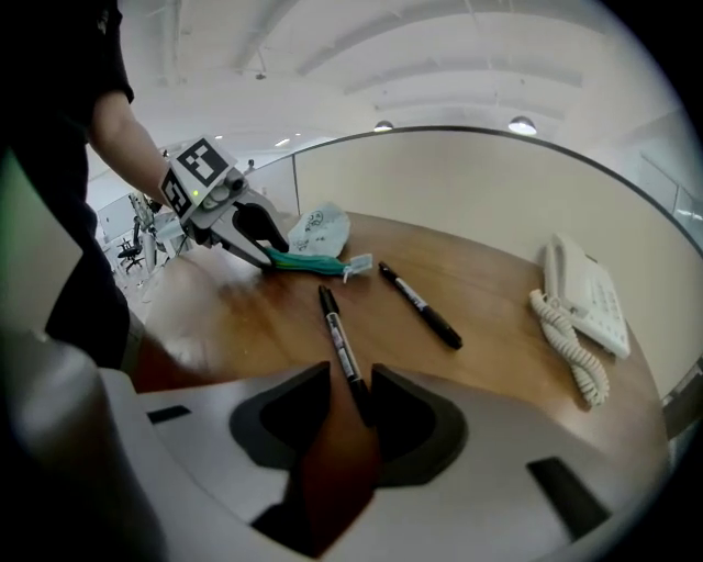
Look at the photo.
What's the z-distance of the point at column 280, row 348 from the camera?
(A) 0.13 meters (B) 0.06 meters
A
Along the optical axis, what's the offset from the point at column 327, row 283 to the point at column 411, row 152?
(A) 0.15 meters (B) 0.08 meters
A
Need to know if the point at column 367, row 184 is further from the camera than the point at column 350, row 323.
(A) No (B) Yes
B
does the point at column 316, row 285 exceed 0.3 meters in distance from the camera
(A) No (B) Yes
A
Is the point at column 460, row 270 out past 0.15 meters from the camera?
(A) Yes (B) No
A
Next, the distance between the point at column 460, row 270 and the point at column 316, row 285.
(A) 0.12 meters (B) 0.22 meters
B
